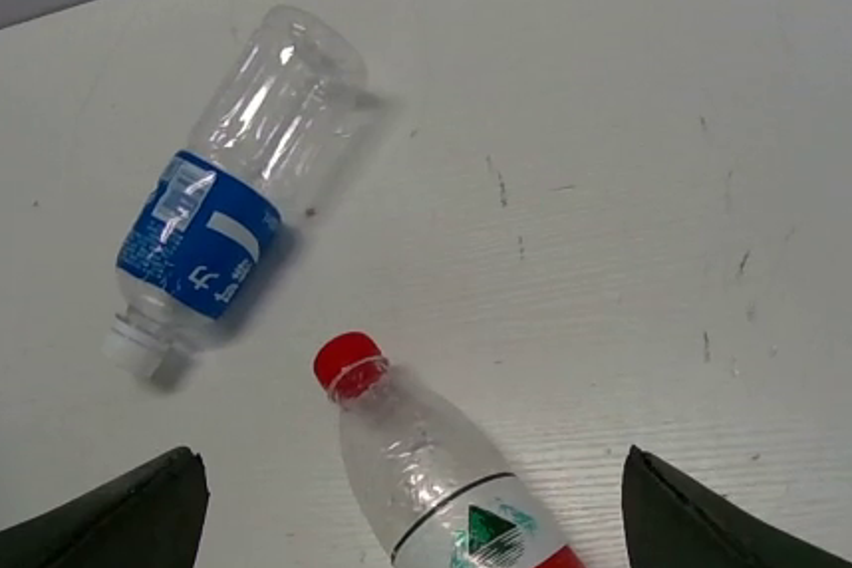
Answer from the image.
The red cap lies roughly 21.5 cm from the fingertips.
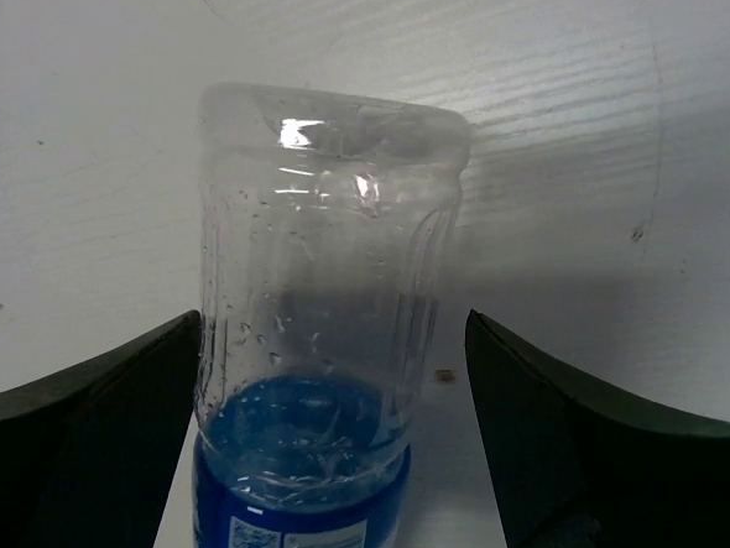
The barcode at (253, 542) lies roughly 6.2 cm from the fingertips.
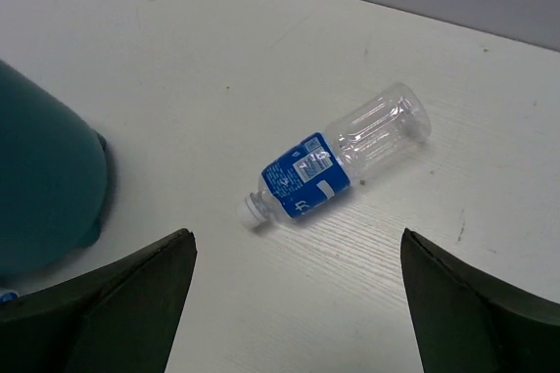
The barcode at (316, 162) lies roughly 21.8 cm from the fingertips.
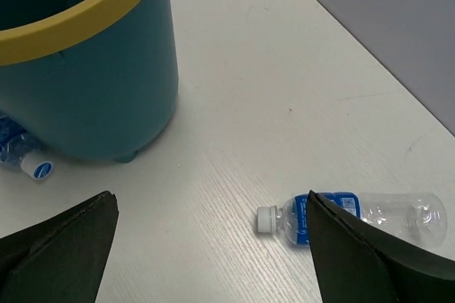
The bin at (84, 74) lies roughly 19.0 cm from the fingertips.
